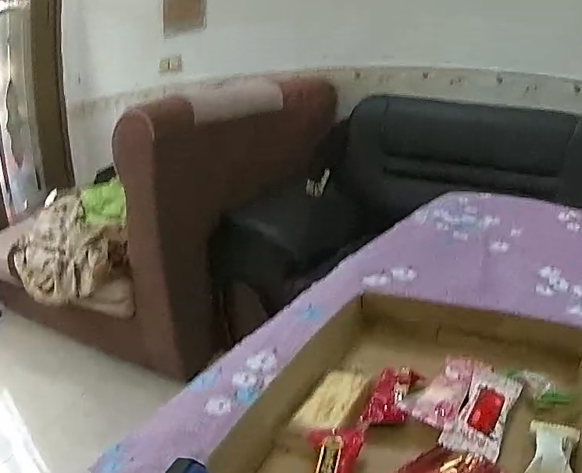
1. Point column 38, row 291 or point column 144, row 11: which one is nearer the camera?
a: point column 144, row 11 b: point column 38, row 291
b
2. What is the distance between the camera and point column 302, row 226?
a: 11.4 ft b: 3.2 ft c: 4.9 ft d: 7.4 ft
c
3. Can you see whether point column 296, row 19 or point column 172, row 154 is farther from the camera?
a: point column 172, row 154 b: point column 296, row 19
b
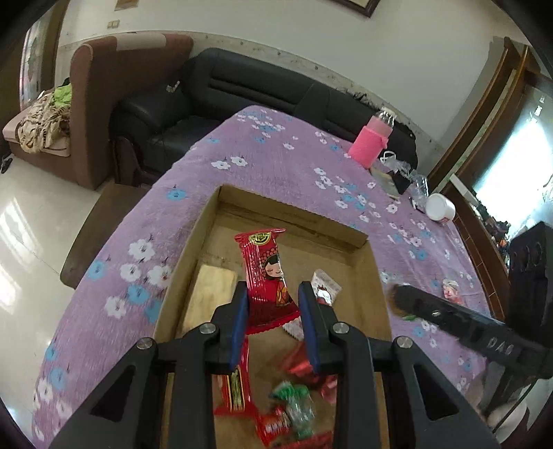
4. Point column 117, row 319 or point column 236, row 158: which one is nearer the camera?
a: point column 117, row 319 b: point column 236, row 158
a
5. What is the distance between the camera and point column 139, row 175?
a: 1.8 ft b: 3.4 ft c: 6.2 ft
b
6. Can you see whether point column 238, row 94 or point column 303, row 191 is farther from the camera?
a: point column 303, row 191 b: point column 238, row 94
b
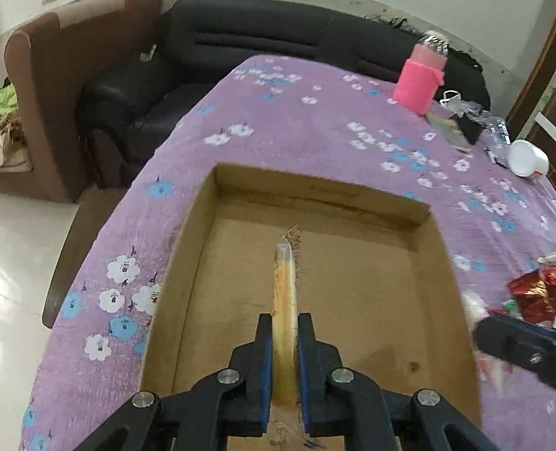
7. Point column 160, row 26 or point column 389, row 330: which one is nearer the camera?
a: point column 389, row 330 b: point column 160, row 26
a
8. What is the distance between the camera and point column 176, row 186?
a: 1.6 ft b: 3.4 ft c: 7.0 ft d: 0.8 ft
d
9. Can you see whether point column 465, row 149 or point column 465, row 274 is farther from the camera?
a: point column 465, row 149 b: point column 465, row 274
a
